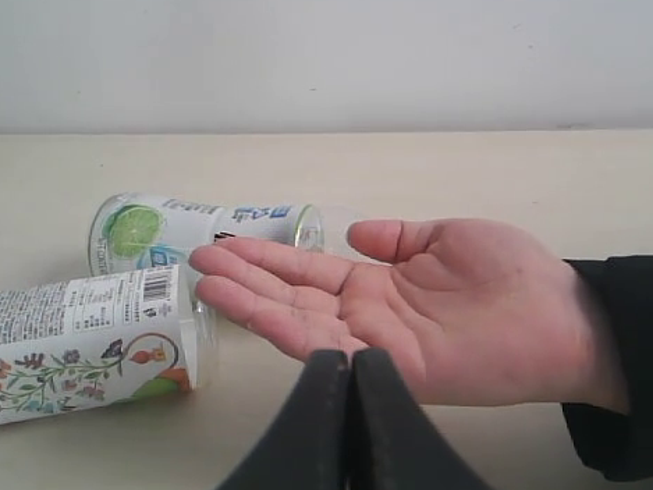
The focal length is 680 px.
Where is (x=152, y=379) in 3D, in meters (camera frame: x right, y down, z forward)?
(-0.090, 0.069, 0.365)

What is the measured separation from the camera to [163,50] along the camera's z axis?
26.16 inches

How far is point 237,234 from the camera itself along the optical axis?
421 millimetres

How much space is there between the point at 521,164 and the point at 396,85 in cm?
15.0

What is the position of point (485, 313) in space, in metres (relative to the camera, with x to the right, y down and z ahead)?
(0.057, 0.025, 0.246)

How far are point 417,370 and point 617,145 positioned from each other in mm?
464

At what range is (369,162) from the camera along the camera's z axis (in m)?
0.624

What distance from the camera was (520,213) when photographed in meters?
0.535

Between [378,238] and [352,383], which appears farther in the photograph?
[378,238]

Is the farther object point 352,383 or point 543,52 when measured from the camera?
point 543,52

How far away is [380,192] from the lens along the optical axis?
1.894ft

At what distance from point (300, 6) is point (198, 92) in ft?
0.457

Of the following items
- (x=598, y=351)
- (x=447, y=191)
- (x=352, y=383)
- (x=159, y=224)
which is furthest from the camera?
(x=447, y=191)

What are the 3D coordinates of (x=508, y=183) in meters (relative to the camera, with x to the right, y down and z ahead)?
(0.154, -0.052, 0.575)

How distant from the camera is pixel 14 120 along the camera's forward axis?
726 millimetres

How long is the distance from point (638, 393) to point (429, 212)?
32.6cm

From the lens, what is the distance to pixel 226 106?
696 mm

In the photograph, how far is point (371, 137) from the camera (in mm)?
668

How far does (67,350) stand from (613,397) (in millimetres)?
248

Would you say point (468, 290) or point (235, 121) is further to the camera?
point (235, 121)

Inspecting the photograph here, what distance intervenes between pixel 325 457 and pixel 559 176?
0.539 m

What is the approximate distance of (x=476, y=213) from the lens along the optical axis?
0.540m

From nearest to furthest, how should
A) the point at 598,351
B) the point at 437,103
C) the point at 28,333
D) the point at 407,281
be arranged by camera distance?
the point at 598,351, the point at 407,281, the point at 28,333, the point at 437,103
